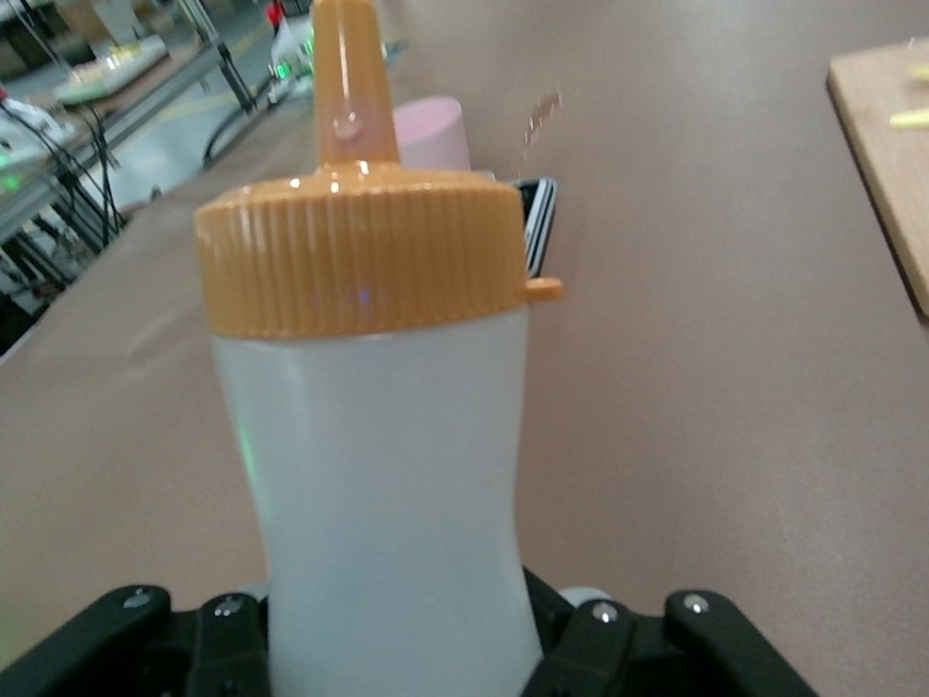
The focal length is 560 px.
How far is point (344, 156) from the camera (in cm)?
10.0
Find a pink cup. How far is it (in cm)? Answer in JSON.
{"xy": [427, 124], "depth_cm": 44.1}
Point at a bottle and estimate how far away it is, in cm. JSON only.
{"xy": [369, 291], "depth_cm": 9.4}
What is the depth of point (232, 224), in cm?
8.8
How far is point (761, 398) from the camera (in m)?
0.32
